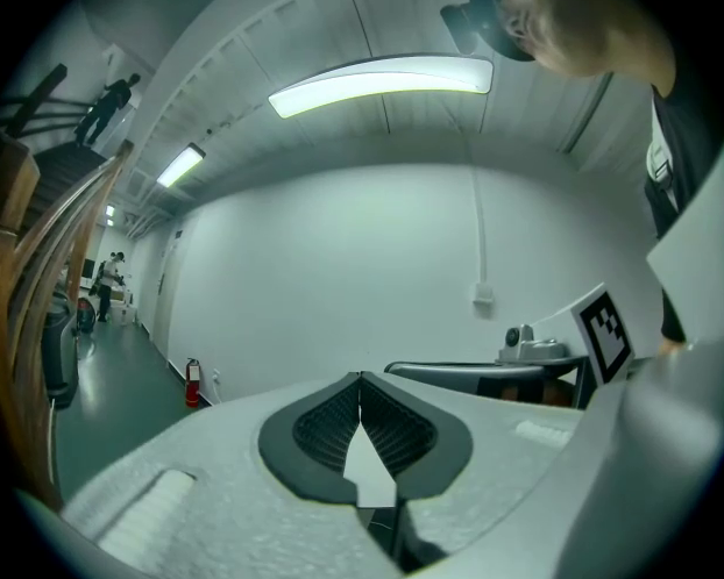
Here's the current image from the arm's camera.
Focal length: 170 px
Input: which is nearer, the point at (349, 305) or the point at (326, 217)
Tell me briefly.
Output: The point at (349, 305) is closer.
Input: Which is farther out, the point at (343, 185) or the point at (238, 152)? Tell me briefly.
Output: I'd go with the point at (238, 152).
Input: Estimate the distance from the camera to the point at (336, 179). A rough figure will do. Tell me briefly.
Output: Maybe 118 centimeters.
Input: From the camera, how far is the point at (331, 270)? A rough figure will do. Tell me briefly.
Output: 104 centimeters or so.
